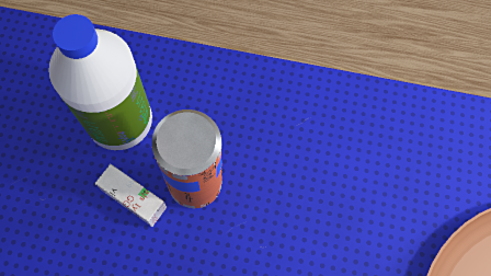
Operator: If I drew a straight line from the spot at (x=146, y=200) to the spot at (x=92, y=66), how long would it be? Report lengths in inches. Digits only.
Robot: 6
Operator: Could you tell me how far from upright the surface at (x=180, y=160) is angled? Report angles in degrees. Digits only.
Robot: 90
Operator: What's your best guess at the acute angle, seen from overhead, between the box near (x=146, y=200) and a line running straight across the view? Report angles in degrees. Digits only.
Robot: 34
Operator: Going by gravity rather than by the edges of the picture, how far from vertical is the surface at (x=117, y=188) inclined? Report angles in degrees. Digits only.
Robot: 89
